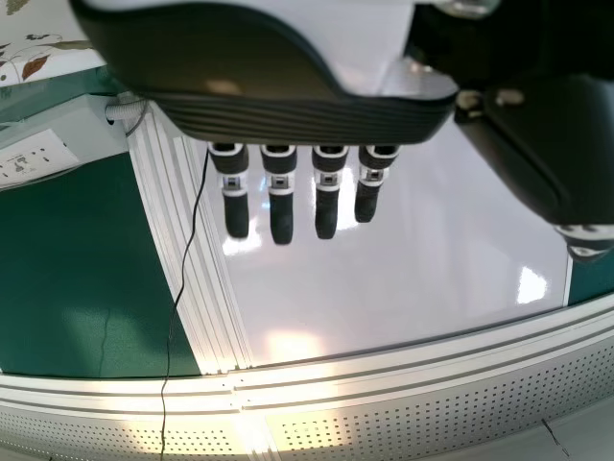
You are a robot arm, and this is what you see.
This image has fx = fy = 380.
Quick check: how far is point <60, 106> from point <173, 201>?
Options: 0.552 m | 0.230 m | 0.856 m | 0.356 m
0.230 m
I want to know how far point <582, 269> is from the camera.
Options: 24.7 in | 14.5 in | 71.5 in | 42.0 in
24.7 in
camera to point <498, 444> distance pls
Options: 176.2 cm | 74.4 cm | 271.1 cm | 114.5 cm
74.4 cm
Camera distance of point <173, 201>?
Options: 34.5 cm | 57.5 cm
57.5 cm
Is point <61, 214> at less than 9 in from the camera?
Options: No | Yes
No
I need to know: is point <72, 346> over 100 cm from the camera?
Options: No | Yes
No
